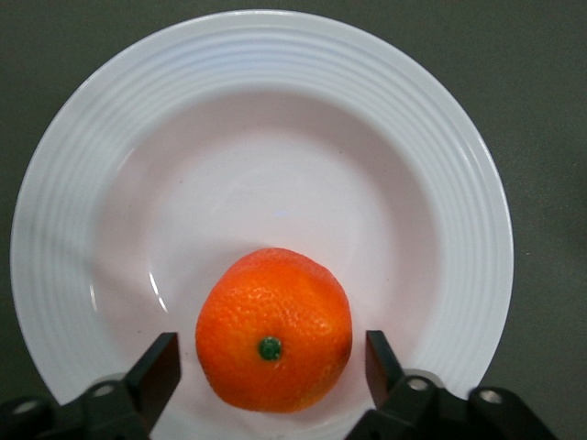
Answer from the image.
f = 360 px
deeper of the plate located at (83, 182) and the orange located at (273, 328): The plate.
